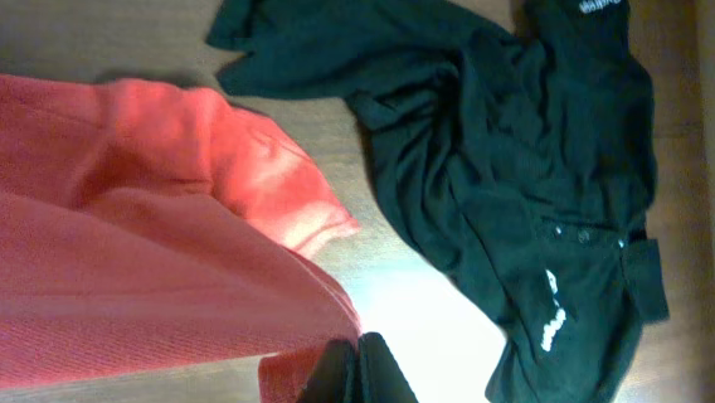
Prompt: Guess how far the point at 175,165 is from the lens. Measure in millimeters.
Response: Somewhere near 322mm.

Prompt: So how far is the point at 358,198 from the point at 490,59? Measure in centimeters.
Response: They're about 20.1cm apart.

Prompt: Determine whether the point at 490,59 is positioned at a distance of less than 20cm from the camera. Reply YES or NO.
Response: NO

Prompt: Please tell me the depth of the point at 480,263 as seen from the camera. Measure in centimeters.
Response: The camera is 41.9cm from the point at 480,263.

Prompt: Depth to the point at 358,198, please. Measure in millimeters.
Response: About 398mm from the camera.

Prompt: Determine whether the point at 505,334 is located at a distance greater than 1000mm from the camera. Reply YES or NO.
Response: NO

